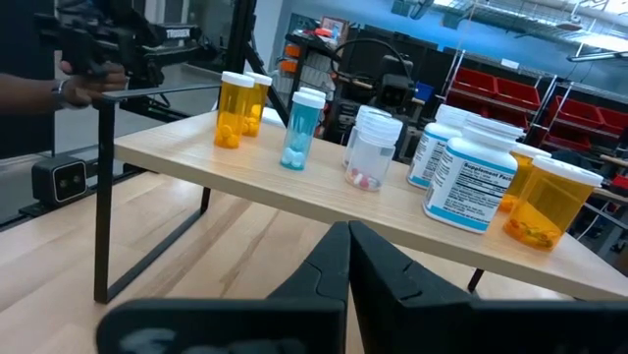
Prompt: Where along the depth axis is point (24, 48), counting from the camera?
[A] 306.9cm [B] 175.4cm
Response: [B]

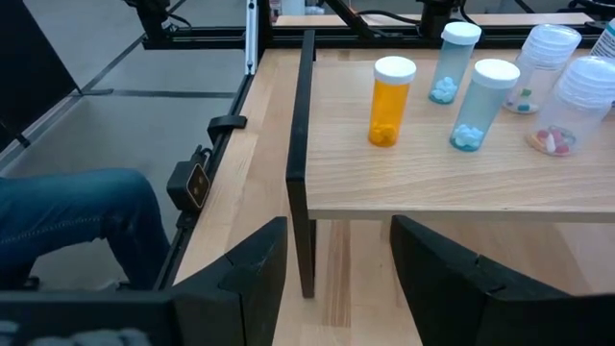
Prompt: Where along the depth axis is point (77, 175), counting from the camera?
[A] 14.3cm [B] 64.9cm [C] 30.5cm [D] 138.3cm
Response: [B]

